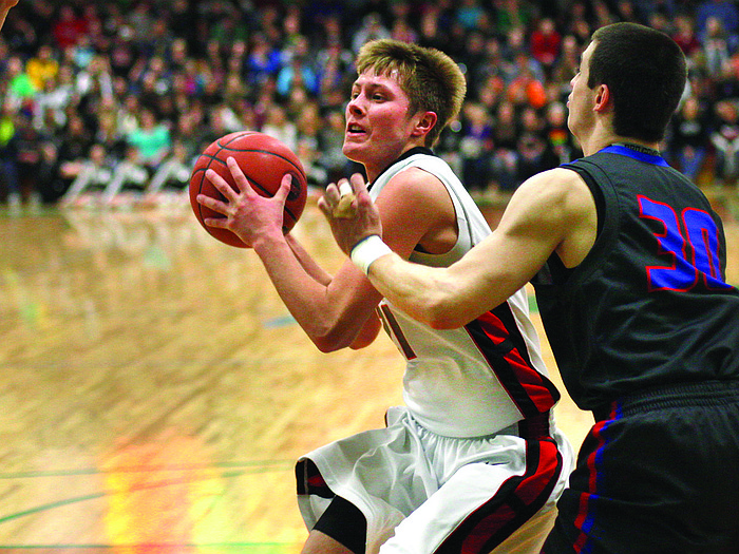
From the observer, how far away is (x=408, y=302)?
2.02 metres

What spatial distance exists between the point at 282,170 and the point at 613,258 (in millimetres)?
1117

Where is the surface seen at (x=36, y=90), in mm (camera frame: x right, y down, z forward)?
(-6555, -3677, 18251)

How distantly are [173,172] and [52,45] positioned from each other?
5409 millimetres

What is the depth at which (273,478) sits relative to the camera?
13.1 feet

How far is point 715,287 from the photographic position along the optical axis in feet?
6.49

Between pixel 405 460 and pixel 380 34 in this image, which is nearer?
pixel 405 460

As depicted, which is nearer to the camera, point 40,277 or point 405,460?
point 405,460

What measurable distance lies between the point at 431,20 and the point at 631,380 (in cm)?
1644

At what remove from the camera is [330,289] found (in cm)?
233

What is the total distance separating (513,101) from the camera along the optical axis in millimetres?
15457

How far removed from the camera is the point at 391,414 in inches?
108

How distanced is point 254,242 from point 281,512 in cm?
159

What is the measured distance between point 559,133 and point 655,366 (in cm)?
1344

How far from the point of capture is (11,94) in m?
17.8

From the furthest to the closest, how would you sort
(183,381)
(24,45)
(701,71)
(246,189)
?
(24,45), (701,71), (183,381), (246,189)

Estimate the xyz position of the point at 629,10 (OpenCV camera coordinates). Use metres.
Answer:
(4.78, -4.90, 17.21)

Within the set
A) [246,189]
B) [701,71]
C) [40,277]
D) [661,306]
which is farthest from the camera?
[701,71]

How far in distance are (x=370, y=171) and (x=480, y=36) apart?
50.5ft

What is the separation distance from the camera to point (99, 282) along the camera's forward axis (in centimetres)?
896

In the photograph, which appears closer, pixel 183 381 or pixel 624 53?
pixel 624 53

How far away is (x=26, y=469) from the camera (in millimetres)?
4240

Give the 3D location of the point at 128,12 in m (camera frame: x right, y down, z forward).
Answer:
(-5.36, -5.89, 20.65)
